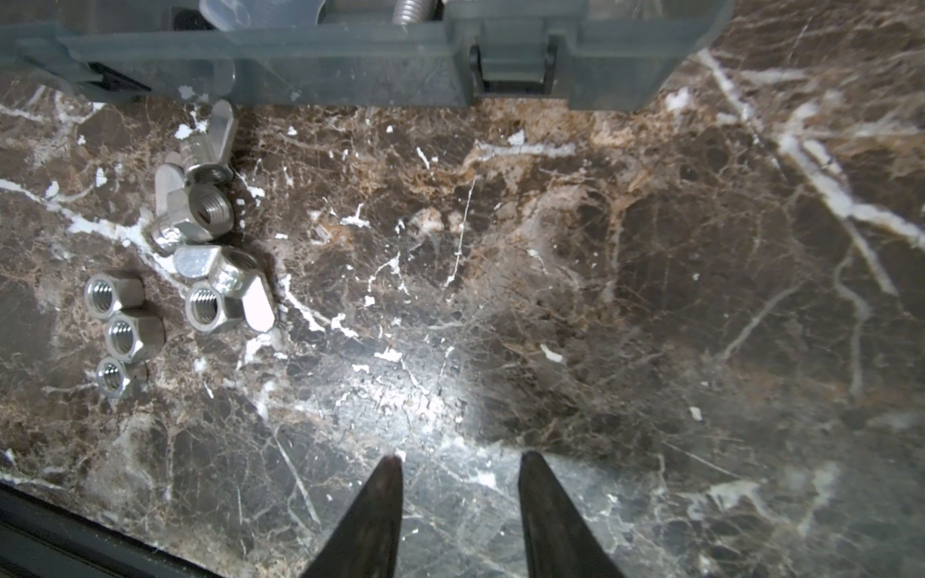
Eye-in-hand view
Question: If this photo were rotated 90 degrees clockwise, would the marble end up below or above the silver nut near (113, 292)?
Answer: Below.

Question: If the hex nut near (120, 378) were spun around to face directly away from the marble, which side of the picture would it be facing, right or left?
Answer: Left.

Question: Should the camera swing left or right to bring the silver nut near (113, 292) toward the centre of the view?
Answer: Left.

